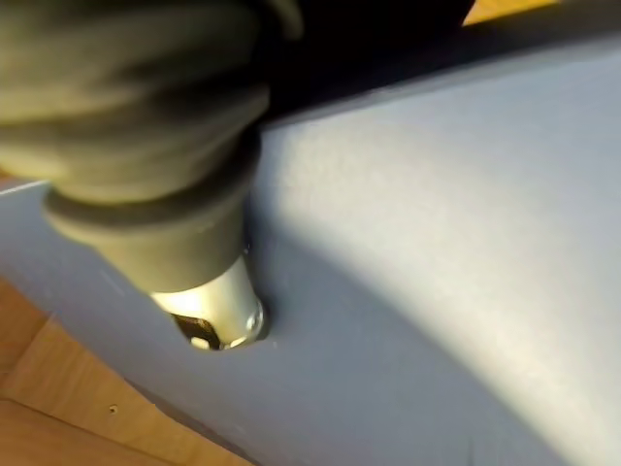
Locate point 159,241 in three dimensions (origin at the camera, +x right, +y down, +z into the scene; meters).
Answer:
(-0.032, -0.001, 0.065)

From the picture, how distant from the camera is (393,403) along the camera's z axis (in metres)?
0.10

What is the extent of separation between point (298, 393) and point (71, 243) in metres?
0.11

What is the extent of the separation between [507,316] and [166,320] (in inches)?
4.84

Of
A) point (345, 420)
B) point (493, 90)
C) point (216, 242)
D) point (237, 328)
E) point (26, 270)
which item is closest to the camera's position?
point (493, 90)

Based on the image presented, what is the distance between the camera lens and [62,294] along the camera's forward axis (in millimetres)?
157

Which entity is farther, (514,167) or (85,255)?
(85,255)

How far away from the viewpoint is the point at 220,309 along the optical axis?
8.7 cm

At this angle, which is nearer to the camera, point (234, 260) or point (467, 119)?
point (467, 119)

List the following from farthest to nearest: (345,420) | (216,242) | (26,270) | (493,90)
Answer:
(26,270)
(345,420)
(216,242)
(493,90)

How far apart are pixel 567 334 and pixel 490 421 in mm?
41

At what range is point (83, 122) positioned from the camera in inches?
1.94

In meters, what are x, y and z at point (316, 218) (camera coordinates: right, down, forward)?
(0.004, -0.006, 0.071)

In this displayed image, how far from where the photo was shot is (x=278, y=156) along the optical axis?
6.6 cm

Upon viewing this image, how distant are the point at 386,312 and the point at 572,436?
0.06 meters

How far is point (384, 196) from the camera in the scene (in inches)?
2.42

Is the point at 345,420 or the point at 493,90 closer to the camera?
the point at 493,90

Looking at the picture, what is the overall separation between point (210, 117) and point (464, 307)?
6.9 centimetres

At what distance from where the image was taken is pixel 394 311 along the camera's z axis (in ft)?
0.26

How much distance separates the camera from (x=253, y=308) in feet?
0.31

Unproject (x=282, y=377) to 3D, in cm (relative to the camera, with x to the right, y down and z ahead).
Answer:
(-0.8, 5.4, 11.9)

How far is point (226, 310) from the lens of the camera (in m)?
0.09

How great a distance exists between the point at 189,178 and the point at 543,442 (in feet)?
0.39
